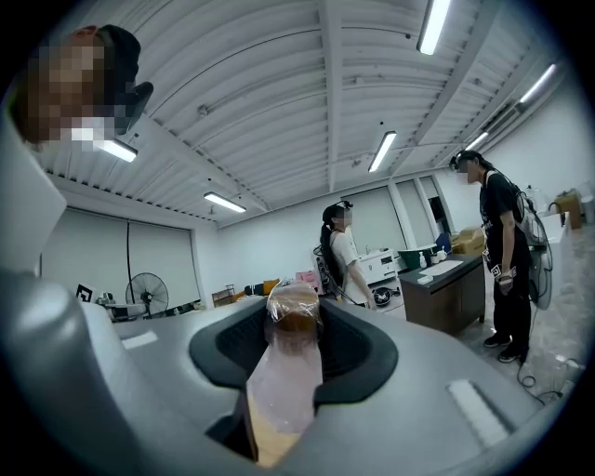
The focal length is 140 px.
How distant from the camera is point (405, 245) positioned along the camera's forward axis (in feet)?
11.671

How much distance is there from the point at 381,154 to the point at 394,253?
279.0 centimetres

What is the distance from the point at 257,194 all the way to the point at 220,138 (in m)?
1.870

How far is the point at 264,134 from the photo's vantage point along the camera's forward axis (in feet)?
5.568

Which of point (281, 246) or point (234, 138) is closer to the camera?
point (234, 138)

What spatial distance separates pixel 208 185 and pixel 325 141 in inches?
92.93

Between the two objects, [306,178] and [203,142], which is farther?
[306,178]

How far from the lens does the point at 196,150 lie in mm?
1568

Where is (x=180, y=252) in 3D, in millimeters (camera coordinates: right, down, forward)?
(-3193, 474, 3240)

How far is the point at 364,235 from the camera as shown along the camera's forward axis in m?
3.798

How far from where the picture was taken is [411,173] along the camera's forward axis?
3.565 meters

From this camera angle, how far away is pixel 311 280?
296.5cm

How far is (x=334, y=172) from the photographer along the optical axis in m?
2.772

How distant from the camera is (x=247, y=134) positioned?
161.9cm

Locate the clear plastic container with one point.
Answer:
(281,391)

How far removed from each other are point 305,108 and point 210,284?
4.728 m

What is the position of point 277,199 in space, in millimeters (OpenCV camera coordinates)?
(-541, -1022, 3922)

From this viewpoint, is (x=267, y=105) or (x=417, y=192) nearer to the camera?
(x=267, y=105)
